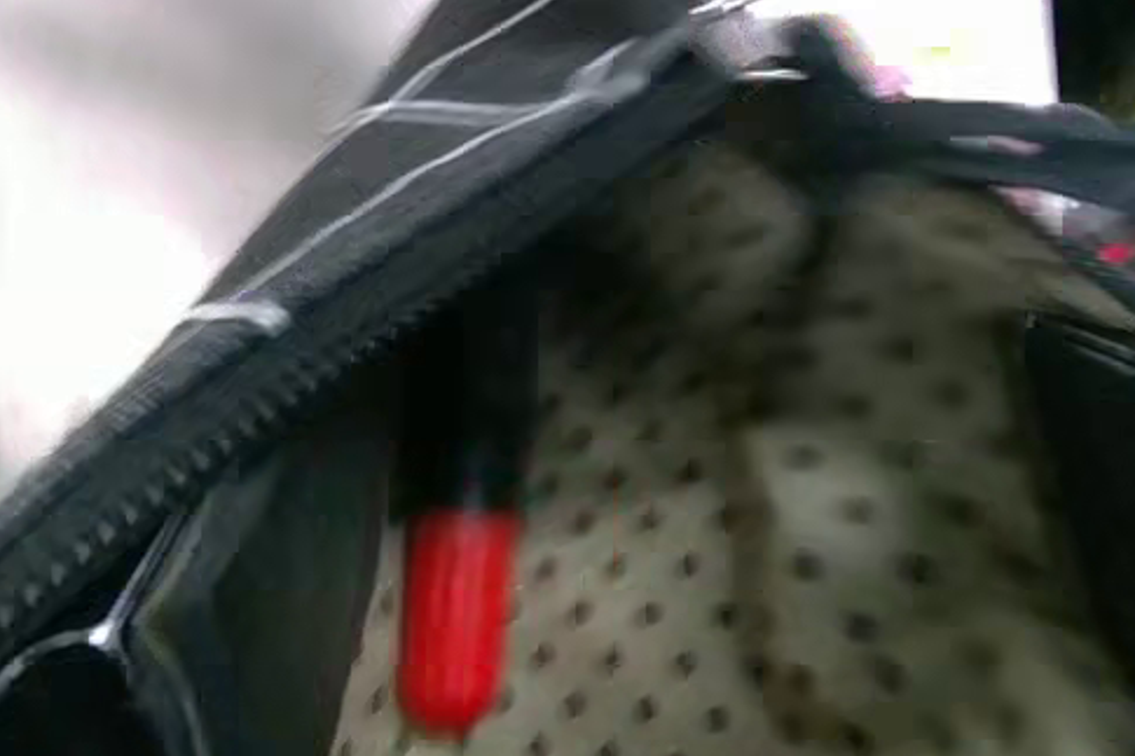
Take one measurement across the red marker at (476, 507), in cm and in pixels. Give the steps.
Actual span ≈ 1.2 cm
Endpoints: (406, 501), (518, 511)
Apparent span = √((518 − 406)² + (511 − 501)²) = 112 px
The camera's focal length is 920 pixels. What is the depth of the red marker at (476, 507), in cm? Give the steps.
Depth = focal length × actual span ÷ apparent span = 920 × 1.2 ÷ 112 = 9.9 cm
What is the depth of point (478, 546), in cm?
10.0
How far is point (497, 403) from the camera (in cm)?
10.5
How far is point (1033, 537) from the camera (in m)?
0.084
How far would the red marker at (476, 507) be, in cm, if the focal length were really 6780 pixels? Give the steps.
Depth = focal length × actual span ÷ apparent span = 6780 × 1.2 ÷ 112 = 72.6 cm
